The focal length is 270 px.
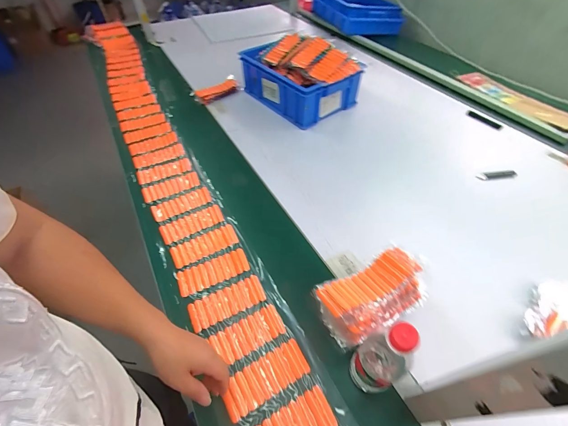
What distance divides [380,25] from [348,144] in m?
1.026

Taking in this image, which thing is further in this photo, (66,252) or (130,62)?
(130,62)

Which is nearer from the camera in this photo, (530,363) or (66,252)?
(530,363)

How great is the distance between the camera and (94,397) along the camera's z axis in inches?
9.47

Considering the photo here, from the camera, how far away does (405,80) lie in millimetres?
1192

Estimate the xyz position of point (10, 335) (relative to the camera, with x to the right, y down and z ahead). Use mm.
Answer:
(-195, 87, 193)

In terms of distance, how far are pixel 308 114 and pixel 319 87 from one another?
99 millimetres

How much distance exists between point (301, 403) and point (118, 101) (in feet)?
4.079

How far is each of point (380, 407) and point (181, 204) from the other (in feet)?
2.094

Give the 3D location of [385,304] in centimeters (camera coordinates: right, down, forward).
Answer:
(17.6, 15.9, 46.6)

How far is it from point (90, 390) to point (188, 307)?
0.318 m

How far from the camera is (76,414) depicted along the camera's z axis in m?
0.219

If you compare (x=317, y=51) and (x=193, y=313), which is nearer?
(x=193, y=313)

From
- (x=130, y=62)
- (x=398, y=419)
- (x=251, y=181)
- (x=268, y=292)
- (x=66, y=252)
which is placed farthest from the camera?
(x=130, y=62)

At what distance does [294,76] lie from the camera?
991 millimetres

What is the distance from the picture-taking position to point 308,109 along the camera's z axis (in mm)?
948

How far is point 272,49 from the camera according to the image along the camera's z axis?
1.051 metres

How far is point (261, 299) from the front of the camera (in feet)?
1.849

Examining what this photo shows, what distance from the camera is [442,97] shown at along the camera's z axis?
1.131 metres

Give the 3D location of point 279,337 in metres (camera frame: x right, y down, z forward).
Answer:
(-0.009, 0.240, 0.517)

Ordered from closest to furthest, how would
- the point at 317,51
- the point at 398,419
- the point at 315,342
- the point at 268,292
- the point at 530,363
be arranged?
the point at 530,363
the point at 398,419
the point at 315,342
the point at 268,292
the point at 317,51

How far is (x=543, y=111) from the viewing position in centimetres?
98.0

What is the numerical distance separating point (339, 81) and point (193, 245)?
708 millimetres
